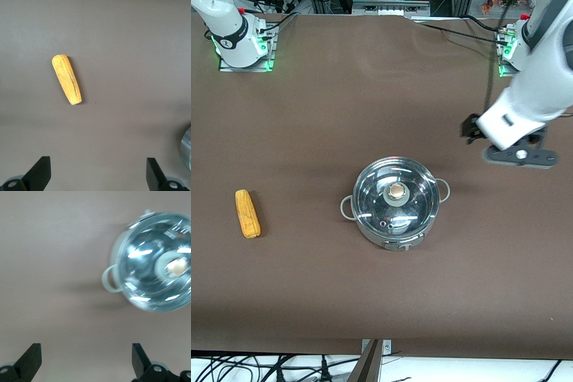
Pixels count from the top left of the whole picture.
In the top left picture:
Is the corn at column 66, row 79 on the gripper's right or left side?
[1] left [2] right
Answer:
[1] left
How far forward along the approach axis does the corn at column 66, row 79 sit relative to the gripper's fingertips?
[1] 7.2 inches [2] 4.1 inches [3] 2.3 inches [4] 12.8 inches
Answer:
[4] 12.8 inches
